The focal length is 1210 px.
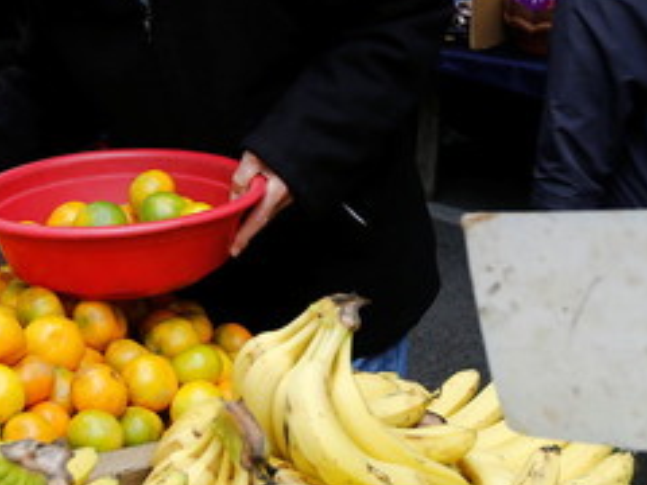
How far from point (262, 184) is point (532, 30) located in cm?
302

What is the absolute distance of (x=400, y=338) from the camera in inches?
101

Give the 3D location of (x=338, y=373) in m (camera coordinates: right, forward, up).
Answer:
(0.02, 1.65, -0.17)

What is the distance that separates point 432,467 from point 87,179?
107 cm

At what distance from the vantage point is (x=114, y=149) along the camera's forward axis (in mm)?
2499

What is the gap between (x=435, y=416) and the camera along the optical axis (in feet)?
5.74

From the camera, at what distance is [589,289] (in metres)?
1.24

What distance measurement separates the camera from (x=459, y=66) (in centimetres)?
505

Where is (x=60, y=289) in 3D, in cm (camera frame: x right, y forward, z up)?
(-45, 205, -8)

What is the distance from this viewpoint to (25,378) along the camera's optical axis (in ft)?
6.28

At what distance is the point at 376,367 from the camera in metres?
2.58

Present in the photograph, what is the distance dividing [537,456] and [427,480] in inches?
8.5

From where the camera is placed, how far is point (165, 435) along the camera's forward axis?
1.83 m

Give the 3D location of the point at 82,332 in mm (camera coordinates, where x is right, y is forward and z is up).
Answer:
(-415, 2076, -154)

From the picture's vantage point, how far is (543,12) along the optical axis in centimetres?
487

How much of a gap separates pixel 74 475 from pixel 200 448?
25 centimetres
